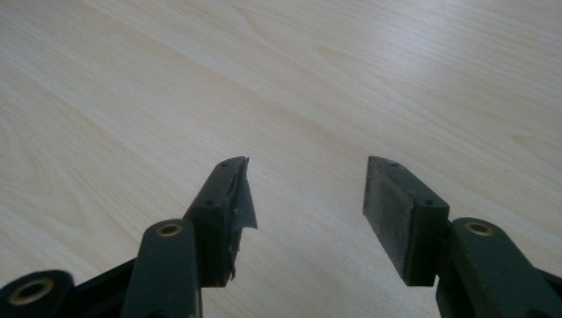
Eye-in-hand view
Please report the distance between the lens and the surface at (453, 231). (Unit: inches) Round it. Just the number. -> 3
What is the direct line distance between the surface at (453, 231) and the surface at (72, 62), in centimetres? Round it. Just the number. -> 26
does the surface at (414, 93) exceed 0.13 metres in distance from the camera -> yep
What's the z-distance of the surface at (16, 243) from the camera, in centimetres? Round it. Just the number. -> 15
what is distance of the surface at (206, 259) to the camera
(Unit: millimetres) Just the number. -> 72
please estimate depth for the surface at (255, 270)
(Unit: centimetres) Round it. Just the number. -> 15
